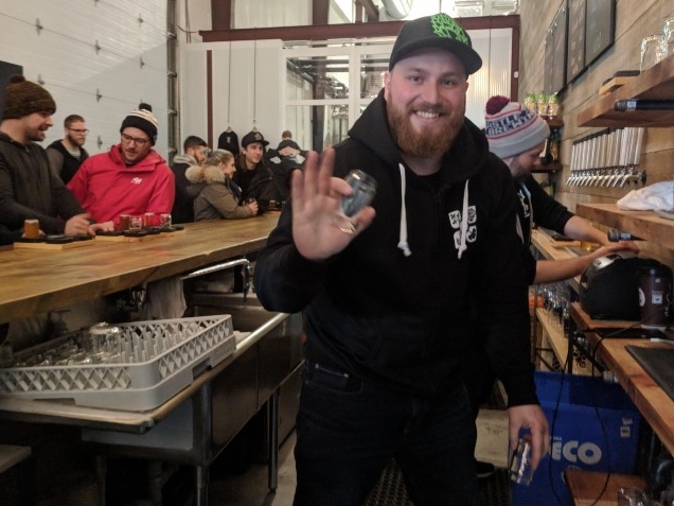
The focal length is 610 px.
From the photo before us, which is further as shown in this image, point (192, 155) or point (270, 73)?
point (270, 73)

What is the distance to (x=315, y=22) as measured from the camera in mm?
11441

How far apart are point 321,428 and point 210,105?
8.89m

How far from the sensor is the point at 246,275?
9.22ft

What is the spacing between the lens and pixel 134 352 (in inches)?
70.5

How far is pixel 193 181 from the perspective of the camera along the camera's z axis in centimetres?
434

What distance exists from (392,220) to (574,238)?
1.57 metres

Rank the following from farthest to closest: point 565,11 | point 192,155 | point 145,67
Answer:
point 145,67
point 192,155
point 565,11

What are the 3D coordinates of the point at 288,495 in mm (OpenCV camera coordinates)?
(-211, 1063, 2660)

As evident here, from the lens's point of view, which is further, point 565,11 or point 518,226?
point 565,11

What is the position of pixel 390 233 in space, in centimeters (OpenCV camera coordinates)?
(12, -4, 136)

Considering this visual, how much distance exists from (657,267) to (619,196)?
989mm

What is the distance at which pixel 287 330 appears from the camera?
8.69 ft

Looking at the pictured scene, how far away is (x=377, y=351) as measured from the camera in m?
1.34

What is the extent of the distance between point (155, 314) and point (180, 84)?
794 centimetres

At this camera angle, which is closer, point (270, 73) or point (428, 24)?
point (428, 24)

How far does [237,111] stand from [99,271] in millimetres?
8139

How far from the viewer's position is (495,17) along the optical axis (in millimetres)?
8333

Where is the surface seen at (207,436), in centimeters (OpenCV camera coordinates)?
(-37, 52, 173)

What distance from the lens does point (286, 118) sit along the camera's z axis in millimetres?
9523

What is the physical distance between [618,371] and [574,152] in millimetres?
2420

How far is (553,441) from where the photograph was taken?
2.10 m

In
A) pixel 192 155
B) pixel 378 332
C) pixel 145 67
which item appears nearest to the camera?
pixel 378 332
